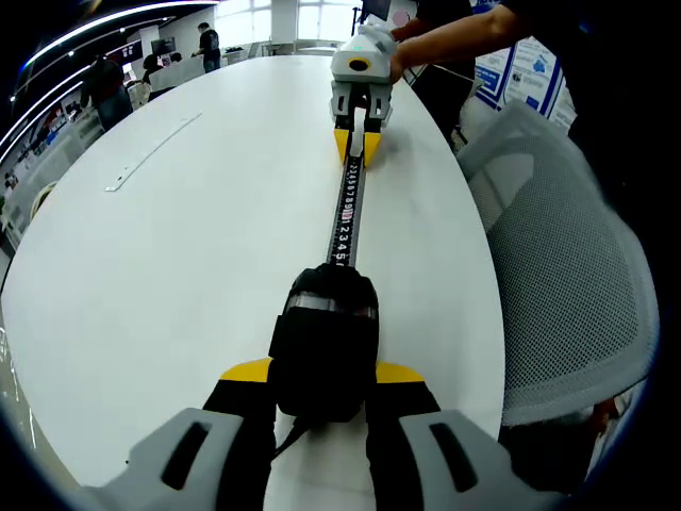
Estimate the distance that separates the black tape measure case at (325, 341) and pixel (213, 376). 4.6 inches
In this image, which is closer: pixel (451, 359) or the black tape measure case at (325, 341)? The black tape measure case at (325, 341)
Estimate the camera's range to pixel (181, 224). 8.2 inches
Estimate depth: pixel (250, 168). 10.5 inches
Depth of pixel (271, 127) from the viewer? 13.6 inches
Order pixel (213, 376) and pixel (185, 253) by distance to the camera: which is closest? Pixel (213, 376)
